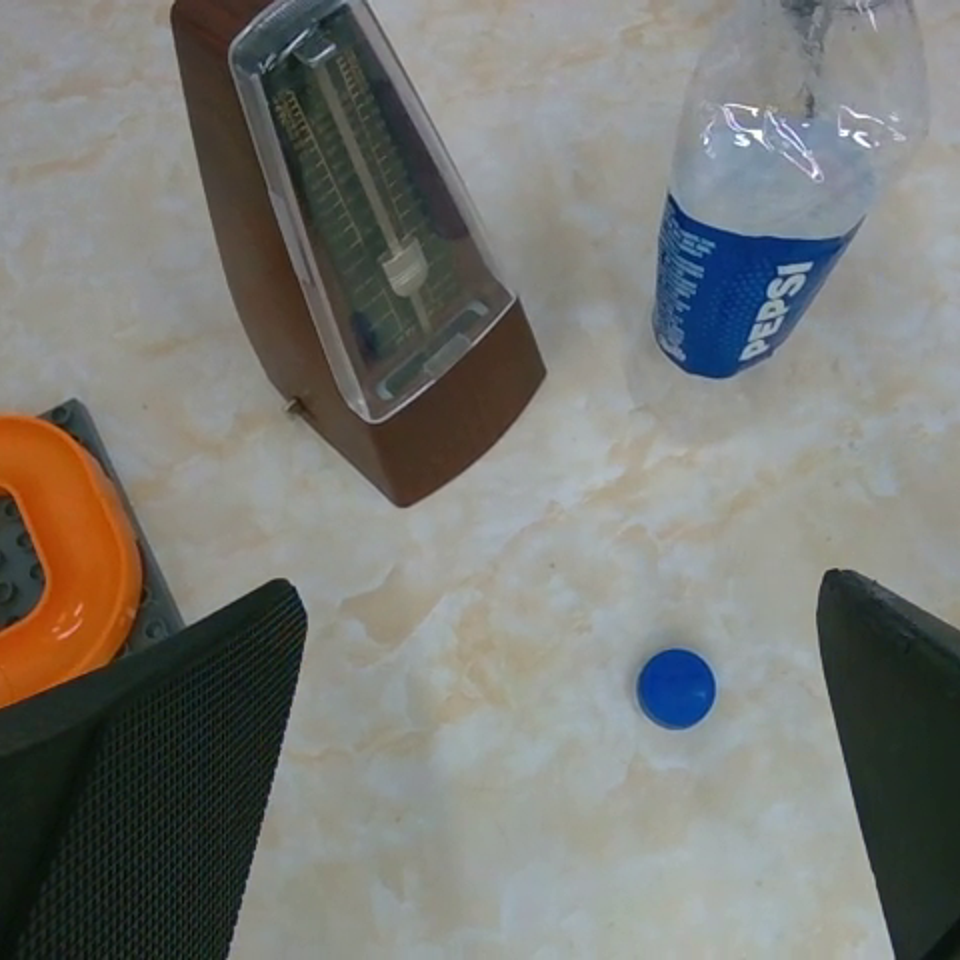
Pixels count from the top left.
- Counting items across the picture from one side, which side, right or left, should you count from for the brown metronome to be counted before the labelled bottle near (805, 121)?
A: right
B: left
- B
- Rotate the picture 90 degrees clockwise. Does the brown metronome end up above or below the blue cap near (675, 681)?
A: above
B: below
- A
